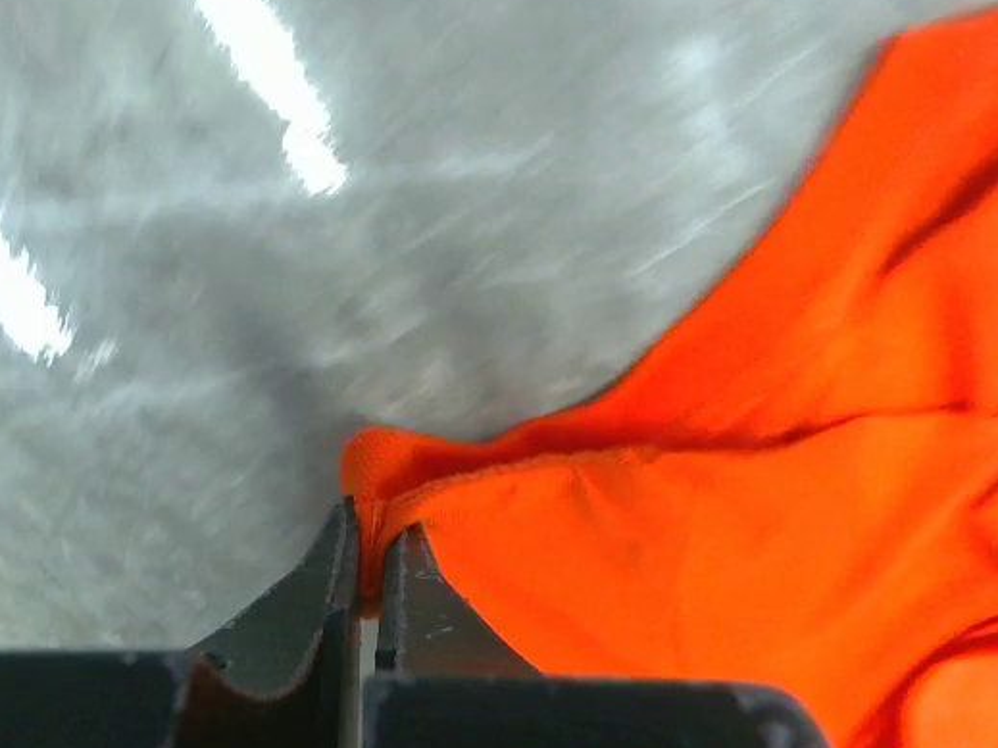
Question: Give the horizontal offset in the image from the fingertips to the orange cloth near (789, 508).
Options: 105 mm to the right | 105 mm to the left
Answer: 105 mm to the right

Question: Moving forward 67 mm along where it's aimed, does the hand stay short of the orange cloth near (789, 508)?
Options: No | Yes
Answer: No

